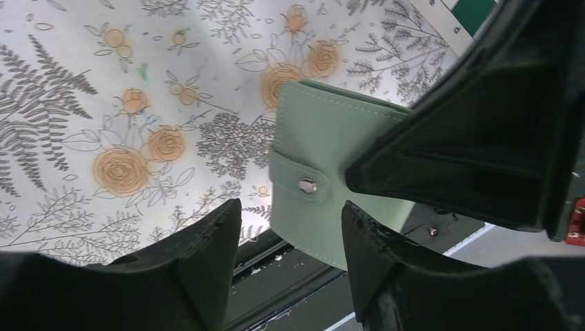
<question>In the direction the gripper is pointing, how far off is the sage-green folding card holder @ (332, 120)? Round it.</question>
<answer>Something like 3 centimeters.</answer>
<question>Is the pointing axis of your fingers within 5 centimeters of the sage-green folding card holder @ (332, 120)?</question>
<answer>yes</answer>
